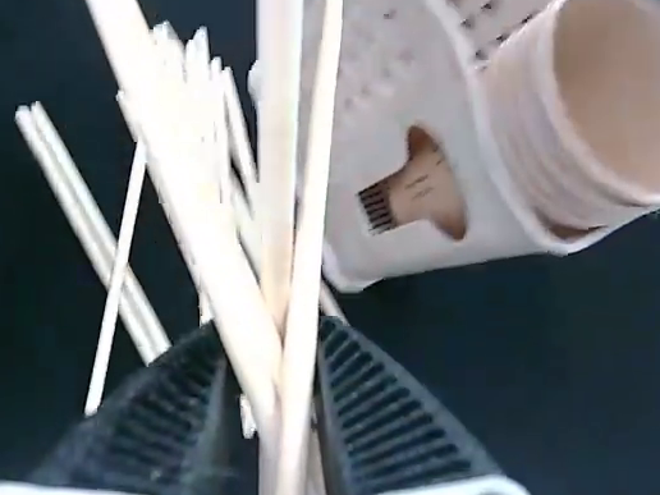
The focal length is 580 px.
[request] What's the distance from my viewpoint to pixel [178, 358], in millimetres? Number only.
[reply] 109
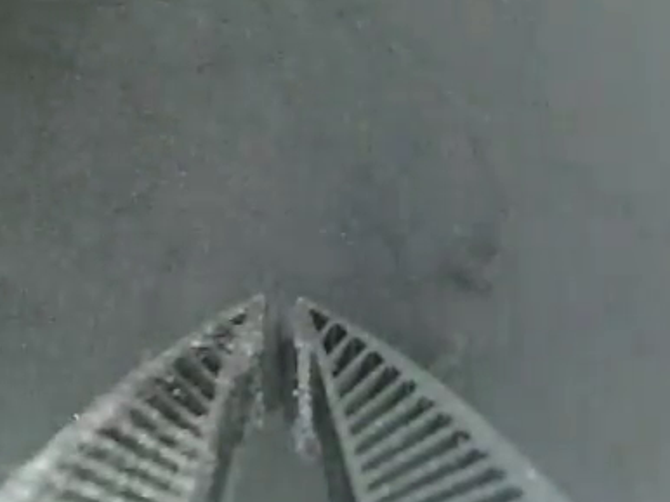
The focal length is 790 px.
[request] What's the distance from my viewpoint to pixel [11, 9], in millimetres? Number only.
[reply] 232
